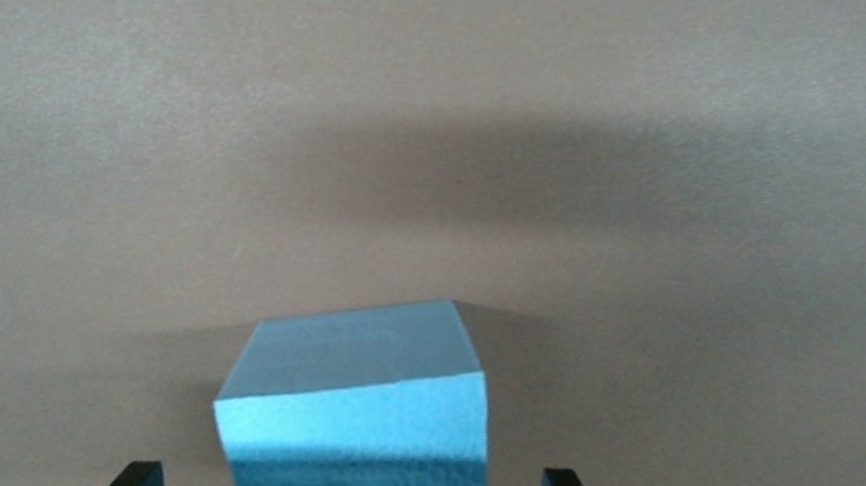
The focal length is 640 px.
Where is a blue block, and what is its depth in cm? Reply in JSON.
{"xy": [352, 412], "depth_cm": 13.4}
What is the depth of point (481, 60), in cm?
18.3
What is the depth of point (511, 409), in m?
0.202
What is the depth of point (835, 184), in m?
0.193
